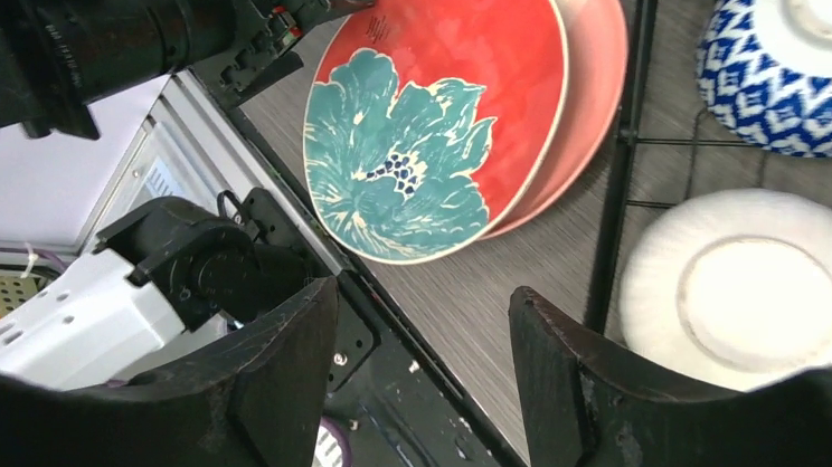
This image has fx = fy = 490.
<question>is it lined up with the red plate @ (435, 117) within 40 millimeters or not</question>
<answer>no</answer>
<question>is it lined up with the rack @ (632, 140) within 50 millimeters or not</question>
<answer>no</answer>
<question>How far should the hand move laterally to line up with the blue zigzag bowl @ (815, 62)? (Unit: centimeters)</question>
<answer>right 17.0 centimeters</answer>
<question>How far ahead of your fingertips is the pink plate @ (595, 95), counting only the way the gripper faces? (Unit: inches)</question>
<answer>about 6.0 inches</answer>
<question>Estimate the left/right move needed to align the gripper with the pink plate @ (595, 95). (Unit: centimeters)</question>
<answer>right 9.5 centimeters</answer>
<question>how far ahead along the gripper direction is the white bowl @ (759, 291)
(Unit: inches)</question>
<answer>about 1.1 inches</answer>
